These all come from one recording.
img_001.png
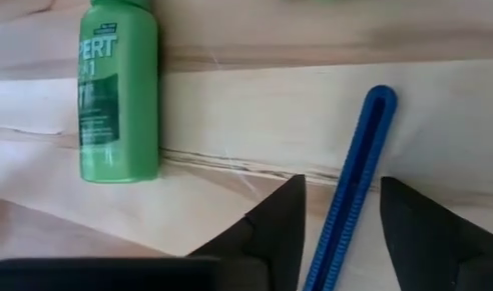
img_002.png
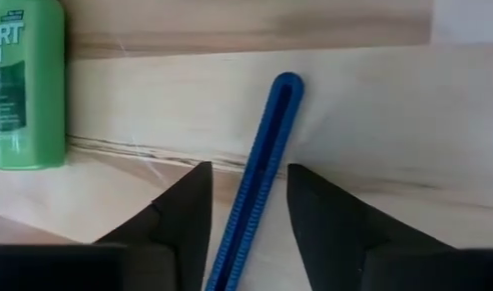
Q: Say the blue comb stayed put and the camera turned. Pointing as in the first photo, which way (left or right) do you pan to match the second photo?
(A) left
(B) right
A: B
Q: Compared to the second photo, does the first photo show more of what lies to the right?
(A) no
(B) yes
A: A
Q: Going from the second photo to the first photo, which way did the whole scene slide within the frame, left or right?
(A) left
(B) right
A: B
